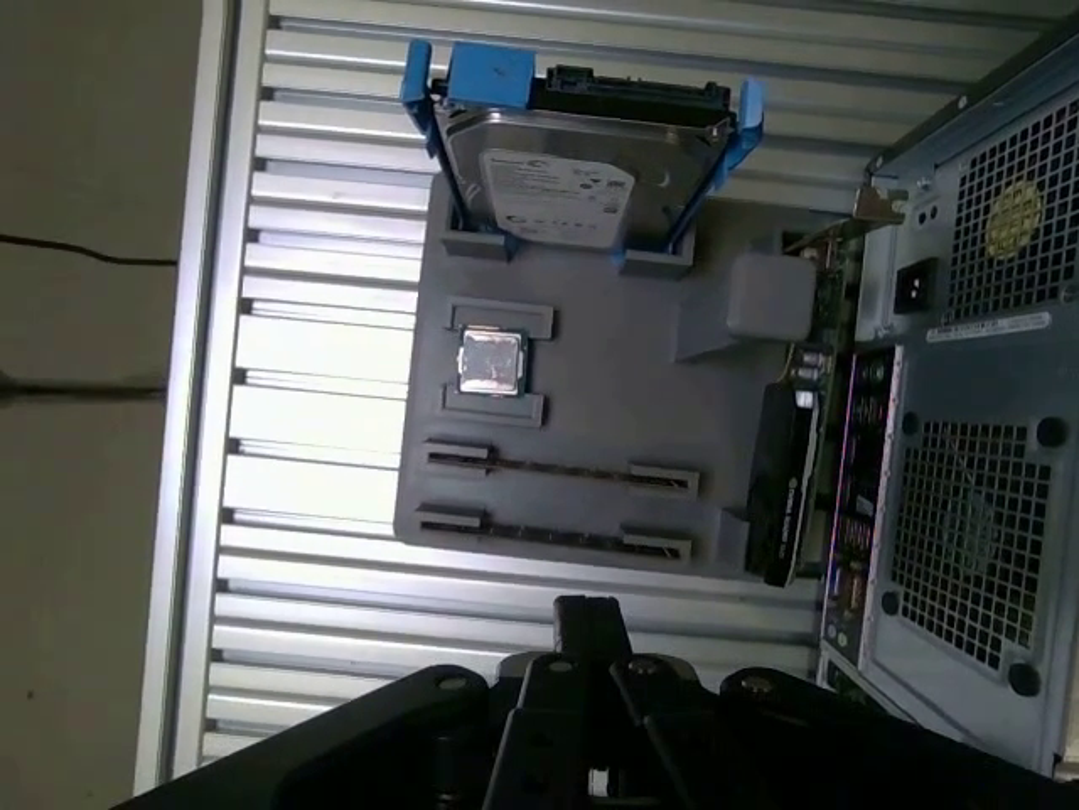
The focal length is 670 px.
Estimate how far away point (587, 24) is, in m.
0.370
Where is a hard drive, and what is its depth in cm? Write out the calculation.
Location: (575, 159)
Opposite edges: (421, 131), (727, 173)
Apparent size = sqrt((727 - 421)^2 + (173 - 131)^2) = 309 px
Actual size: about 11.2 cm
Distance from the camera = focal length * actual size / apparent size = 670 * 11.2 / 309 = 24.3 cm
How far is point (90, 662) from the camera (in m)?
1.173
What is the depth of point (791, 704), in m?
0.101
